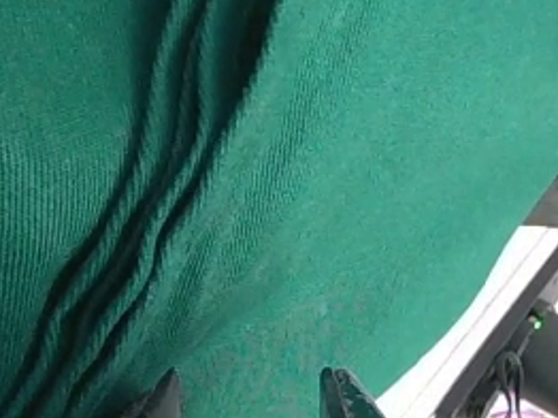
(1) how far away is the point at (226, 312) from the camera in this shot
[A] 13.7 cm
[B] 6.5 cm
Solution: A
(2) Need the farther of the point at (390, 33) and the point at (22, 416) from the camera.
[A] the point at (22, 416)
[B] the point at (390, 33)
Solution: B
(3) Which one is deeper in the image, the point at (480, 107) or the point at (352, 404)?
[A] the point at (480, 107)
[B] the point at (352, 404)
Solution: A
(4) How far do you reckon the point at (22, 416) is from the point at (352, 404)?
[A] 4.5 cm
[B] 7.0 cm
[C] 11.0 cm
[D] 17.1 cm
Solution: A
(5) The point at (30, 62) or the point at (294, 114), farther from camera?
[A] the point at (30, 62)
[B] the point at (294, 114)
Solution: B
